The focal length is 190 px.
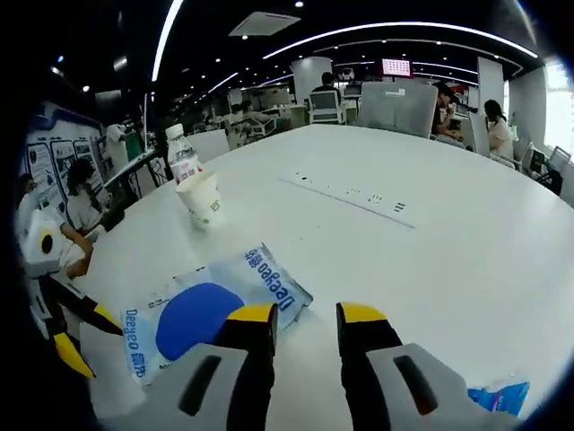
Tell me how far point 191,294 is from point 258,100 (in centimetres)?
615.7

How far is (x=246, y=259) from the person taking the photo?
0.207m

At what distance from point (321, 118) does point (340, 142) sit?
245.6cm

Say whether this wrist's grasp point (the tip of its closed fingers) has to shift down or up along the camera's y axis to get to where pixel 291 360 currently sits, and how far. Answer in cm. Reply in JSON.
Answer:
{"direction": "down", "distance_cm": 6.3}

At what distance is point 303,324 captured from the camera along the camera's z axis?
0.154 metres

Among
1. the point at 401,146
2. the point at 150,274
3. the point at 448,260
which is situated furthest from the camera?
the point at 401,146

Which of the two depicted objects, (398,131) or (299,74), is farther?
(299,74)

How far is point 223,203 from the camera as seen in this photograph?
1.172ft

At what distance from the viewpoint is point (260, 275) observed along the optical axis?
0.184m

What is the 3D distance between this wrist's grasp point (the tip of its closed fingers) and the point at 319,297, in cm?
5.2

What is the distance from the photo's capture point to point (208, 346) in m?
0.061

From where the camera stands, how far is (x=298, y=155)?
0.529 meters

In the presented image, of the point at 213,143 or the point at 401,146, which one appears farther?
the point at 213,143

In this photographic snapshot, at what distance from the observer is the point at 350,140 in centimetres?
62.3

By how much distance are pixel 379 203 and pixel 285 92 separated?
6081 millimetres

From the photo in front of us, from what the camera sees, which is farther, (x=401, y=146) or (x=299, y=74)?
(x=299, y=74)

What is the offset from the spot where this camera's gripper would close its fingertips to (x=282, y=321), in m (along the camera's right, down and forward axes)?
(-0.029, 0.033, 0.019)

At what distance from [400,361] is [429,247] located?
197 millimetres

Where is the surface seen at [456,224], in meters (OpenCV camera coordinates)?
(0.237, 0.007, 0.221)

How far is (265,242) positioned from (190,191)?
132mm

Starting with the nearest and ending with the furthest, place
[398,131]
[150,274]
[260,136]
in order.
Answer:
1. [150,274]
2. [398,131]
3. [260,136]

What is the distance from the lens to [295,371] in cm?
11.8

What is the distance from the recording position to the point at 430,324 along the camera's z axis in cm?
12.6

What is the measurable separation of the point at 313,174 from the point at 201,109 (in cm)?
582.2

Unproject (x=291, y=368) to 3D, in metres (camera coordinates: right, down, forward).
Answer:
(-0.009, 0.123, 0.120)

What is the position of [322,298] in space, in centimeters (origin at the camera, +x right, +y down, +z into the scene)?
(1.9, 7.8, 17.4)

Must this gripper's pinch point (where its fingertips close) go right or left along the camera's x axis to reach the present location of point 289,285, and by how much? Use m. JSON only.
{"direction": "left", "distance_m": 0.024}
